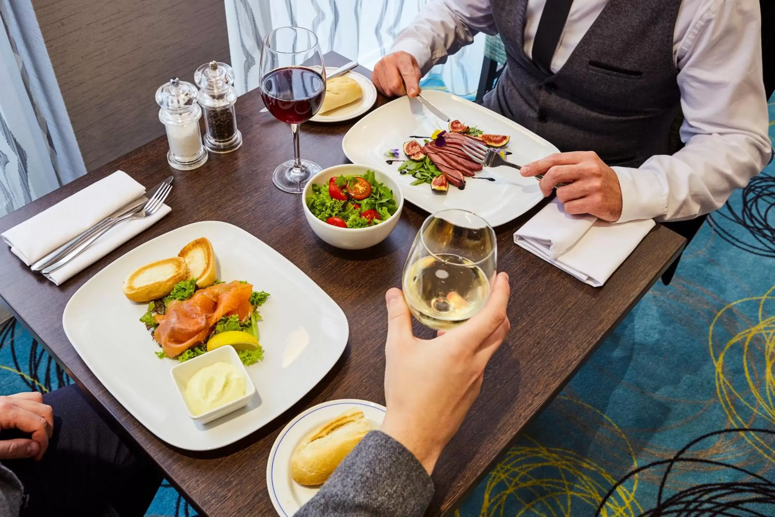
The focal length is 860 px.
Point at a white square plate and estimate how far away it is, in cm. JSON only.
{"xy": [148, 379], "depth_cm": 85.8}
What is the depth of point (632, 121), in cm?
124.7
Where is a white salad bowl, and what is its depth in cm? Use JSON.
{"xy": [353, 233], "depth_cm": 94.1}
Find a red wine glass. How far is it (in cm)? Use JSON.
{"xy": [292, 94], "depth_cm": 99.7}
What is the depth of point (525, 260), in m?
0.999
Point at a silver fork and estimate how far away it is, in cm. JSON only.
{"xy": [136, 215], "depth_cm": 99.6}
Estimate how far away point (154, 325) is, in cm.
89.6
